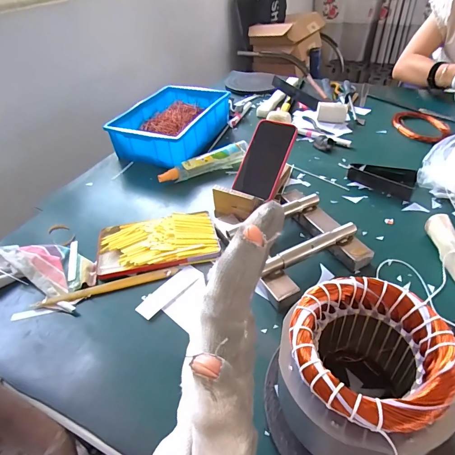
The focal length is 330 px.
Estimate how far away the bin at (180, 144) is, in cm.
85.0
